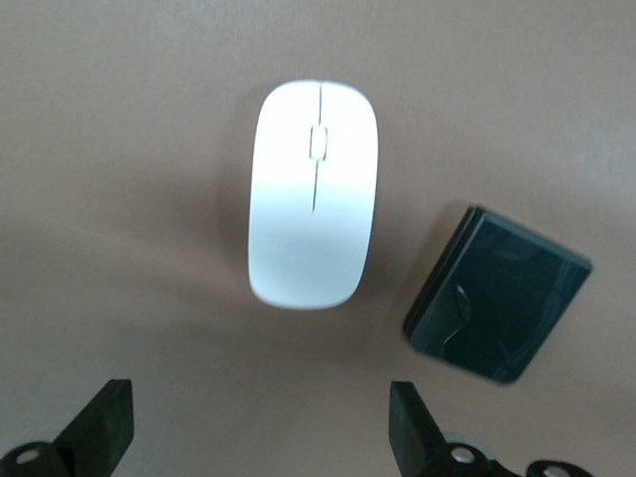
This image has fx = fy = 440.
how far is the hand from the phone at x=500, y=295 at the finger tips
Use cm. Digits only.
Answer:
14.1
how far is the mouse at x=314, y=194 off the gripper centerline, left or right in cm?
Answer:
right 2.2
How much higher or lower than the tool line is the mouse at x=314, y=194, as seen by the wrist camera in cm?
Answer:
up 7.4
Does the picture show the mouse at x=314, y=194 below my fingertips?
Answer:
no
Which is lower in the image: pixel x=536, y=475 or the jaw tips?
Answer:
pixel x=536, y=475
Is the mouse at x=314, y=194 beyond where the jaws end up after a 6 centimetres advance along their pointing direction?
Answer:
no
